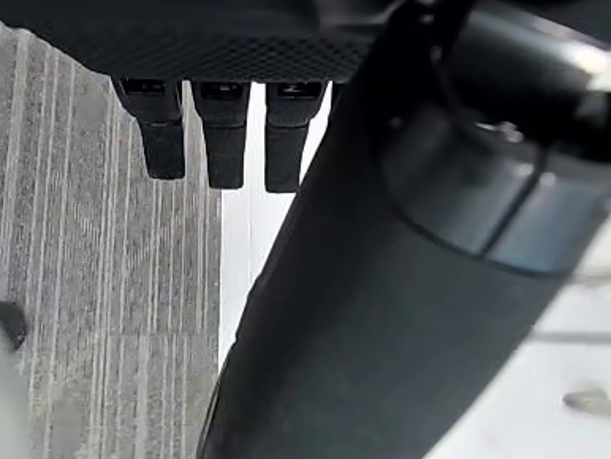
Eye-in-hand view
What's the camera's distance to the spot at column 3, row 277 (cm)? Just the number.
49.8

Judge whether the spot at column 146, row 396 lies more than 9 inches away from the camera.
yes

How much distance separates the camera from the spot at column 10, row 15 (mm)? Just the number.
56

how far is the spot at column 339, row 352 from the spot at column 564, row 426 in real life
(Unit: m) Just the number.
0.267

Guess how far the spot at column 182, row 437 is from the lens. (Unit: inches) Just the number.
22.9

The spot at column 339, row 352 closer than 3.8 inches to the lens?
yes

